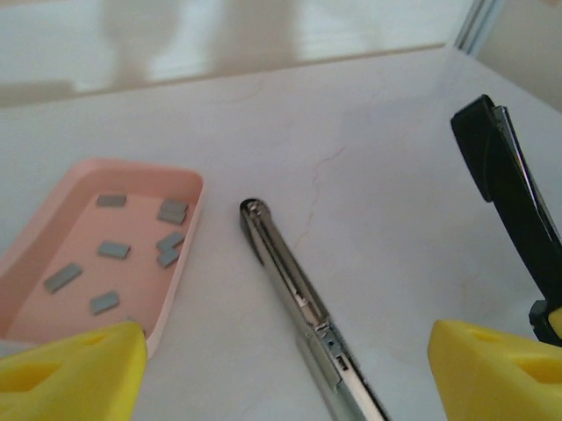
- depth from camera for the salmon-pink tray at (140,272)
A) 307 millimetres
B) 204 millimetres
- A
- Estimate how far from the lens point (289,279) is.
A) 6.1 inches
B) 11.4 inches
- B
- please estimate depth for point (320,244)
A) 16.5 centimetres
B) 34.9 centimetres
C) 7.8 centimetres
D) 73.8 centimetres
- B
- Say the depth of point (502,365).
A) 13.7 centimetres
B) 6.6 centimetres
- B
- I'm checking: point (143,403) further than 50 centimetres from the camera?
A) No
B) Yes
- A
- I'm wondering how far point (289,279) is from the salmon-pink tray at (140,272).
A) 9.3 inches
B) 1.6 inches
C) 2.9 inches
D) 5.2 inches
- D
